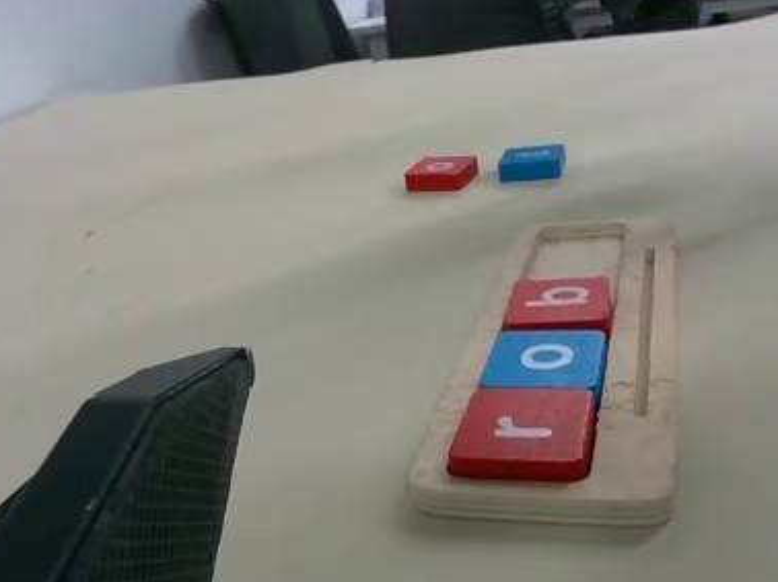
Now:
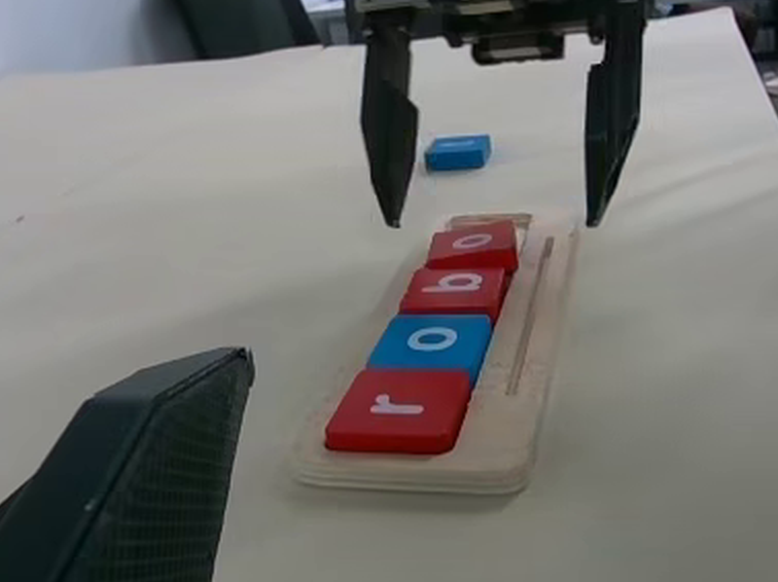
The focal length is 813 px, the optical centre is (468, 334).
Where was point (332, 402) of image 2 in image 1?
[450, 424]
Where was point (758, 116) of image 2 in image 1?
out of view
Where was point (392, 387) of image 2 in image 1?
[512, 409]
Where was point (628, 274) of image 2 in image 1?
[737, 286]
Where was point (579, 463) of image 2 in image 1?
[725, 489]
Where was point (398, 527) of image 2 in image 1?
[538, 559]
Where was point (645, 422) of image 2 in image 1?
out of view
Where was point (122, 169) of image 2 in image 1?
[185, 185]
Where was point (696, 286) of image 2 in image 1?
out of view
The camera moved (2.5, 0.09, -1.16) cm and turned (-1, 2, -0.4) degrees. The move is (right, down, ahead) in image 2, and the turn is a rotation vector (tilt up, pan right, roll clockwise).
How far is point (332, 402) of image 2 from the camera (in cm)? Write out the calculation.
Match in image 1: (450, 424)
Lens distortion: small
With the camera's turn undone = (450, 424) rotated by (1, -2, 0.4) degrees = (421, 410)
Parallax in x = 421 - 332 = 89 px
Pixels from centre = 421 - 468 = -47 px
Depth = (focal length * move right - pixels from centre * move ahead) / parallax = (813 * 2.5 - (-47) * (-1.16)) / 89 = (2032.5 - 54.52) / 89 = 1977.98 / 89 = 22.2 cm
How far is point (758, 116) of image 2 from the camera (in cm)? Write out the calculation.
Match in image 1: out of view, so can't triangulate
Depth by eye ~ 45.2 cm
